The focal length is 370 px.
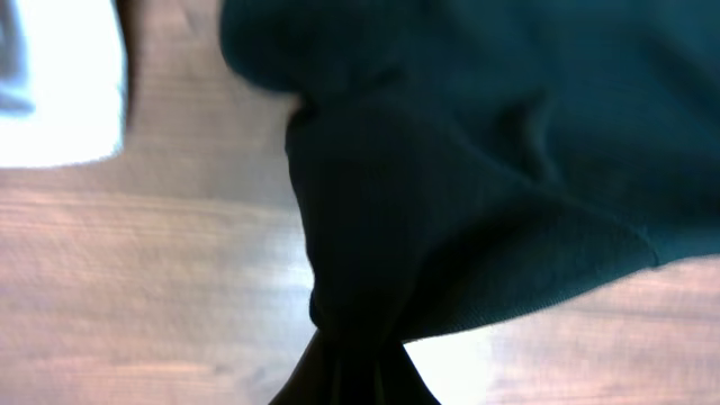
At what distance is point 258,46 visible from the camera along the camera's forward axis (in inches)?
8.24

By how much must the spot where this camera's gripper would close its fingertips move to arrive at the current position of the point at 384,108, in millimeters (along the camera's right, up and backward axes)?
(15, 90, -123)

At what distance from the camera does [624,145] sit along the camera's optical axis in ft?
0.752

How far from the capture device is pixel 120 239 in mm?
272

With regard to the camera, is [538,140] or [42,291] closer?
[538,140]

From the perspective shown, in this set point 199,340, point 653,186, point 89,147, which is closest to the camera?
point 89,147

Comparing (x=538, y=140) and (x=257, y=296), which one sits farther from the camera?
(x=257, y=296)

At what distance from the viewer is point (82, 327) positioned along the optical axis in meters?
0.309

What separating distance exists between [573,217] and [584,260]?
0.109 ft

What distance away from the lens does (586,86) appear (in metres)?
0.216

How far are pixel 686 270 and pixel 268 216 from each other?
12.47 inches

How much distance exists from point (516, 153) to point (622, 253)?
4.24 inches

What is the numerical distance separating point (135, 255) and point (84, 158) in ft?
0.304

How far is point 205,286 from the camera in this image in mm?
288

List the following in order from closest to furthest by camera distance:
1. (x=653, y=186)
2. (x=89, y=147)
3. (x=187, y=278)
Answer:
1. (x=89, y=147)
2. (x=653, y=186)
3. (x=187, y=278)

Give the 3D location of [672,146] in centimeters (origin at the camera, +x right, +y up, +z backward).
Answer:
(19.6, 3.6, -22.8)

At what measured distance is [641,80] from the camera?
0.706 ft

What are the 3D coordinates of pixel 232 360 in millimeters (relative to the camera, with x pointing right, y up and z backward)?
(-114, -139, -321)

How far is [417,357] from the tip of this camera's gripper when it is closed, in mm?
247

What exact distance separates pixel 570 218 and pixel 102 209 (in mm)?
328

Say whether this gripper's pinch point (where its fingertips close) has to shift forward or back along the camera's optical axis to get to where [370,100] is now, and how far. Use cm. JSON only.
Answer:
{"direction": "forward", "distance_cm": 12.2}

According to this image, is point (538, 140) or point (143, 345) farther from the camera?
point (143, 345)

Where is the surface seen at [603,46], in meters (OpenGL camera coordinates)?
(0.140, 0.091, -0.209)

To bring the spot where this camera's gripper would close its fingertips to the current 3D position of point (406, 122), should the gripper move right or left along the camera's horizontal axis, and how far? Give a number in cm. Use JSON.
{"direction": "right", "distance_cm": 2.9}

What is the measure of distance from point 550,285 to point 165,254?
11.14 inches

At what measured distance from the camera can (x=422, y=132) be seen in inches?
8.74

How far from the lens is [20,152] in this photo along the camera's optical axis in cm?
19.4
